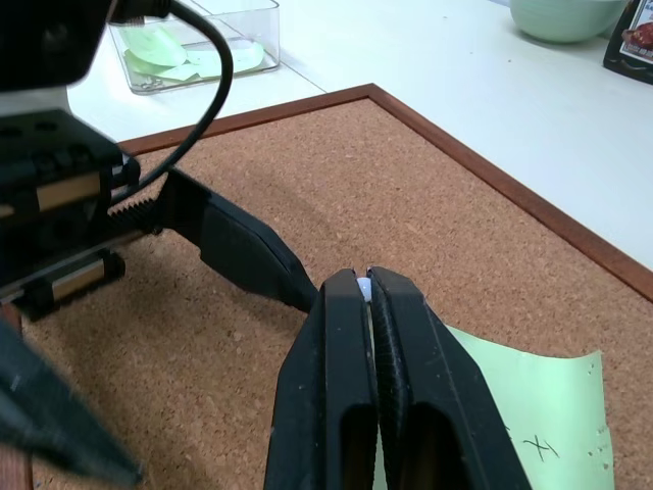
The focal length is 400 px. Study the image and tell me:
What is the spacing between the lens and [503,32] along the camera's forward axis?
50.3 cm

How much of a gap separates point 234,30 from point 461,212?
0.28m

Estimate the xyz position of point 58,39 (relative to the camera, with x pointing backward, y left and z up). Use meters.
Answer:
(-0.102, 0.068, 0.054)

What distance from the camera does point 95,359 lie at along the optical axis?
16.0 centimetres

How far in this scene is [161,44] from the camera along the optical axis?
359mm

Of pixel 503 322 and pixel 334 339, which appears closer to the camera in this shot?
pixel 334 339

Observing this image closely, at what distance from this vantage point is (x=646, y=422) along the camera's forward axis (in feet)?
0.50

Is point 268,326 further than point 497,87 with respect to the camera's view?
No

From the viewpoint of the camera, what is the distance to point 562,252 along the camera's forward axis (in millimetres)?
214

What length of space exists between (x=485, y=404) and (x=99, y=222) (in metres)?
0.14

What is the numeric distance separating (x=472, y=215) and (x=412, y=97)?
0.17 metres

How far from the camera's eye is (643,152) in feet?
1.01

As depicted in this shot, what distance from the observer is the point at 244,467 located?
0.14 metres

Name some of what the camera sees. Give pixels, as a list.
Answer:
- pushpin [362,289]

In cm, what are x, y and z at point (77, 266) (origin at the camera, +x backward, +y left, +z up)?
(-13.9, 8.5, -0.7)

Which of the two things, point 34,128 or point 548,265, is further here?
point 548,265

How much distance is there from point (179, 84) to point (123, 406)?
298 mm

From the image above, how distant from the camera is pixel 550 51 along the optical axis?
0.46 m
